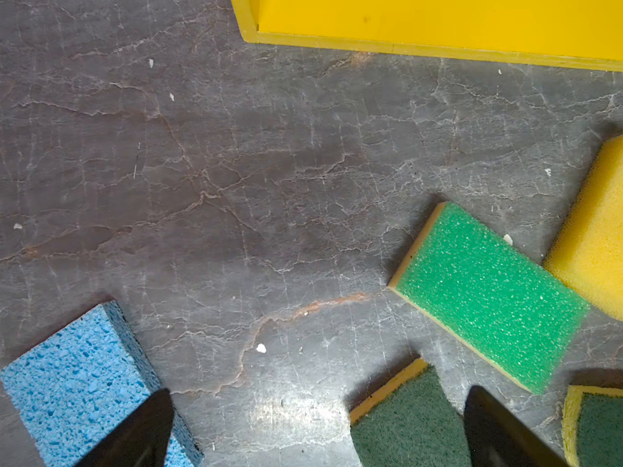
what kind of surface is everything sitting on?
it's a dark grey, stone-look surface with lighter and brownish veins.
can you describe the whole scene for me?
a handful of sponges in blue, green and yellow are spread over a dark, veined surface, mostly toward the bottom and right. part of a bright yellow object shows along the top edge, and two dark gripper fingers poke in from the bottom. there are also a few tiny white specks scattered around.
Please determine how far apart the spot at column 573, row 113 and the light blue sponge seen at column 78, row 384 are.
39.1 centimeters
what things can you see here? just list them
several sponges, a yellow object, gripper fingers
